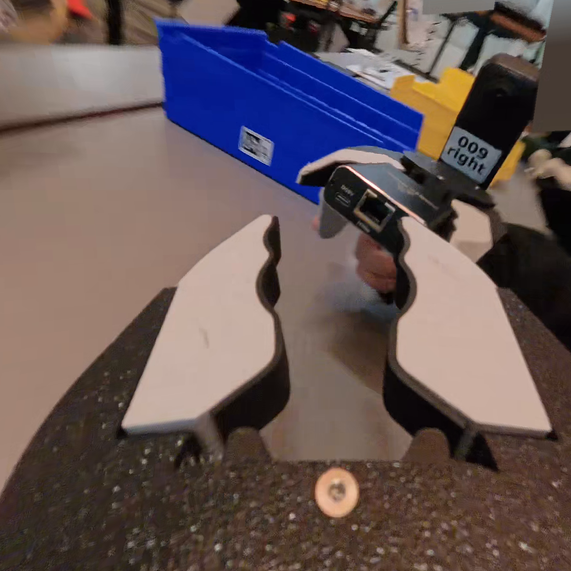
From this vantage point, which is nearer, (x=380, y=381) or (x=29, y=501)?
(x=29, y=501)

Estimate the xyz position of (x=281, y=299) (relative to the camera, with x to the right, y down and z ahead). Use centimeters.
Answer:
(0.0, 0.8, 28.8)

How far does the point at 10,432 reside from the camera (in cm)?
19.1

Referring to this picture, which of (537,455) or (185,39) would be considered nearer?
(537,455)

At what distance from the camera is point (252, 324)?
8.4cm

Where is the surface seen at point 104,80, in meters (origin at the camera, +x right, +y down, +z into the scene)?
(-0.229, -0.271, 0.475)

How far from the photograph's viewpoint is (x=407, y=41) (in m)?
0.925

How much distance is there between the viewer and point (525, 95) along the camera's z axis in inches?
7.58

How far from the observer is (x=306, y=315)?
0.282 m

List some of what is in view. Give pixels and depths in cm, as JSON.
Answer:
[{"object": "blue bin", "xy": [273, 107], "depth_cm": 35.5}, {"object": "switch", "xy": [378, 207], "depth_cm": 15.0}]

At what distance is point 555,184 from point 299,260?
31.98 inches

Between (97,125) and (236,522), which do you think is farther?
(97,125)

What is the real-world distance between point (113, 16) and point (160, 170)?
2.293 meters

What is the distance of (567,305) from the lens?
28.4 centimetres

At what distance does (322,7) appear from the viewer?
2910 millimetres

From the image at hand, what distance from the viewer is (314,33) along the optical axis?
11.820 ft

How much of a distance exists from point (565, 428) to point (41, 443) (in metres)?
0.088

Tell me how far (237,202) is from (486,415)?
333mm
